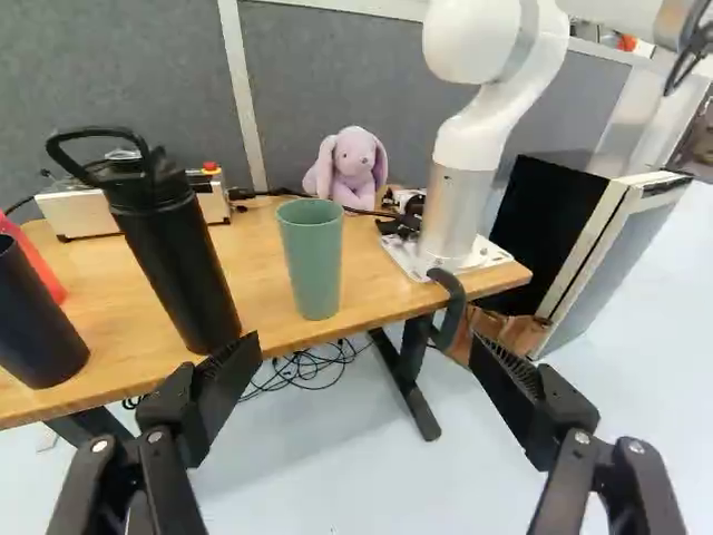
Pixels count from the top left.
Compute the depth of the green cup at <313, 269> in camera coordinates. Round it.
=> Maybe 35 centimeters.
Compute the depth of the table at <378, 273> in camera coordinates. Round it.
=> Maybe 53 centimeters.
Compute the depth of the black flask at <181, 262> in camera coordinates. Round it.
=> Maybe 27 centimeters.
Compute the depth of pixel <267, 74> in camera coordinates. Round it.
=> Maybe 69 centimeters.
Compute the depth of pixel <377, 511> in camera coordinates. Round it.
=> Maybe 76 centimeters.
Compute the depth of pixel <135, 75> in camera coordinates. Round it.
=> Maybe 60 centimeters.
